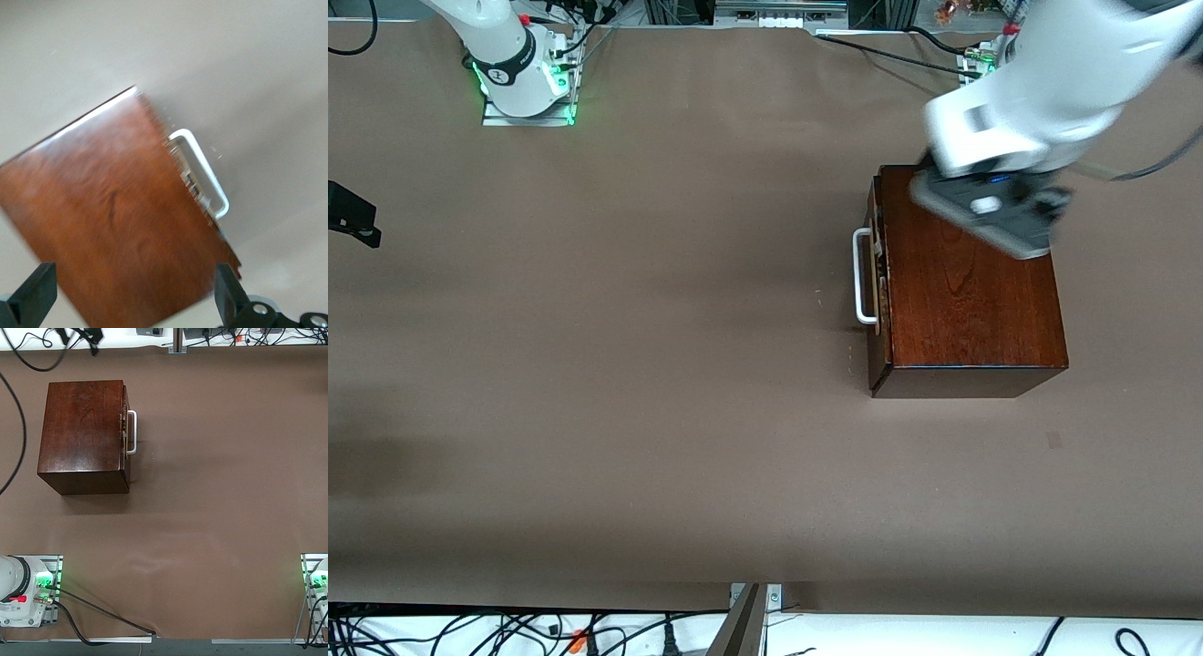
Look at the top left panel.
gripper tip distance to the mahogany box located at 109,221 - 0.24 metres
